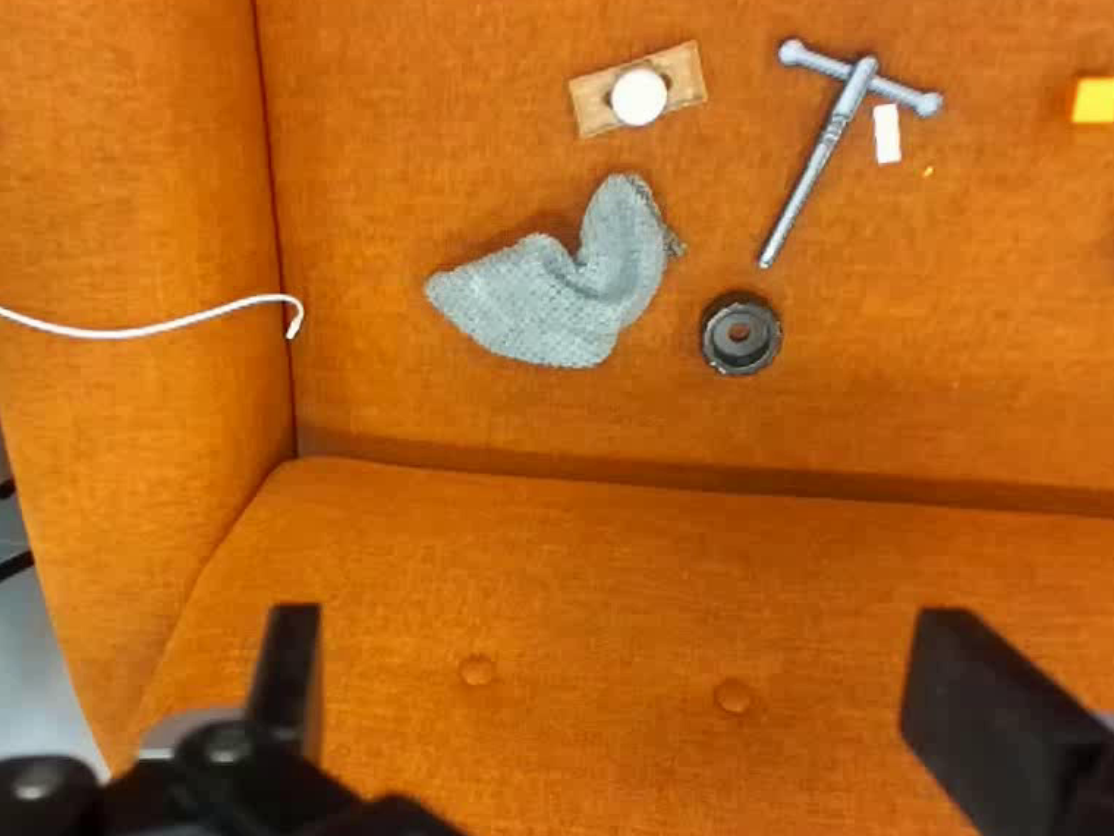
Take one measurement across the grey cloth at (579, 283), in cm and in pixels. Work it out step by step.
True size ≈ 17.0 cm
Edges: (475, 342), (671, 233)
Size in the image = √((671 − 475)² + (342 − 233)²) = 224 px
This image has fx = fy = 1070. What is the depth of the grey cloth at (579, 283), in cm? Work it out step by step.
Distance = focal length × true size ÷ size in the image = 1070 × 17.0 ÷ 224 = 81.2 cm
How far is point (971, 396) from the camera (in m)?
0.813
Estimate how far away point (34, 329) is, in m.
0.822
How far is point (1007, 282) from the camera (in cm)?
77.1
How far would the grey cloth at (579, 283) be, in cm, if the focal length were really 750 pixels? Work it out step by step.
Distance = focal length × true size ÷ size in the image = 750 × 17.0 ÷ 224 = 56.9 cm
